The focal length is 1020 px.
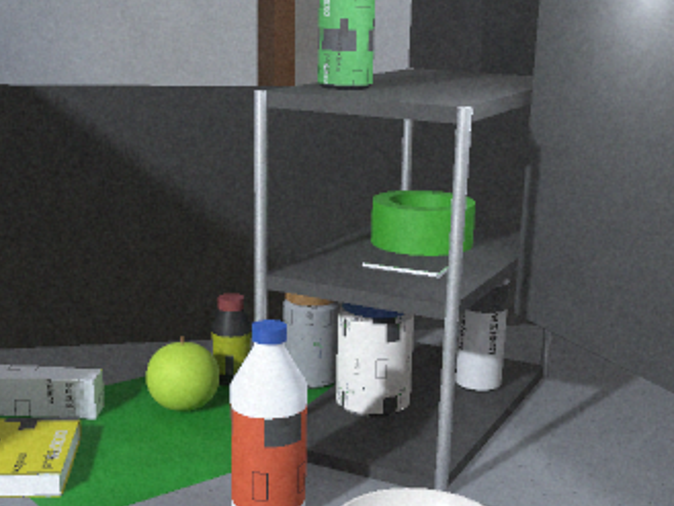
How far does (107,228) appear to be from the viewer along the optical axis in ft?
5.279

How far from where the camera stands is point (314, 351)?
118.7cm

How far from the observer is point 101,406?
1131 mm

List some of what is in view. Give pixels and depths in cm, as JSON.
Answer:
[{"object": "jar", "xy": [312, 339], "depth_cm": 118.3}, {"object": "bottle", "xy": [230, 336], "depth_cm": 119.3}, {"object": "can", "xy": [347, 15], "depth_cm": 95.7}]

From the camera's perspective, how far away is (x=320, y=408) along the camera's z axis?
1115 mm

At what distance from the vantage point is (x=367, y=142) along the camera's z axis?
1662 mm

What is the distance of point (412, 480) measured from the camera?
966mm

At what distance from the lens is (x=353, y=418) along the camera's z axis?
109.0 centimetres
